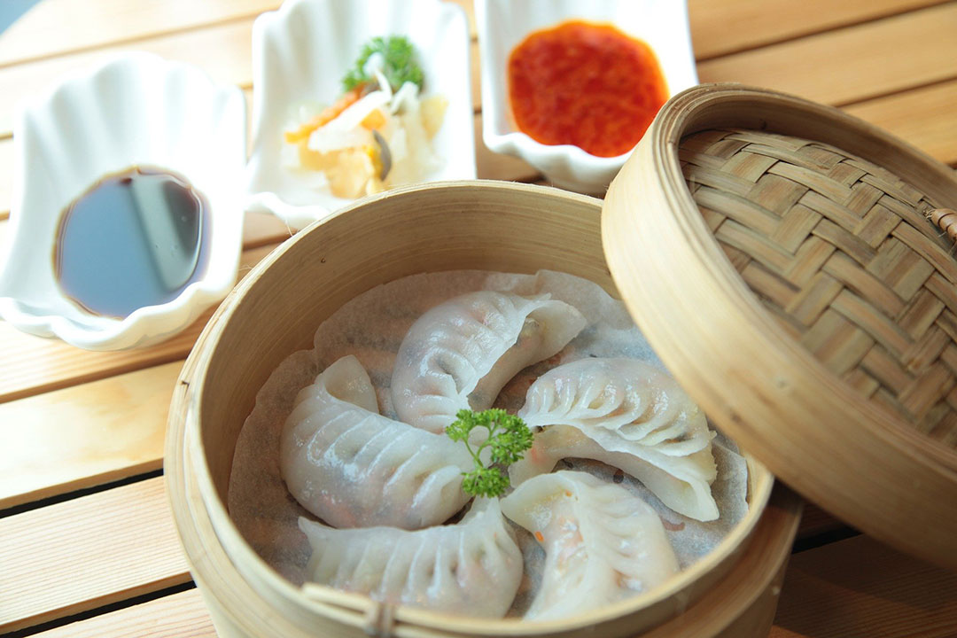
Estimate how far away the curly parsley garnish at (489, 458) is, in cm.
39.2
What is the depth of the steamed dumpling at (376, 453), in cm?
40.5
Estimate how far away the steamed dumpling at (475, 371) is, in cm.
43.0
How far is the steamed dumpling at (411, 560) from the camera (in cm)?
38.6
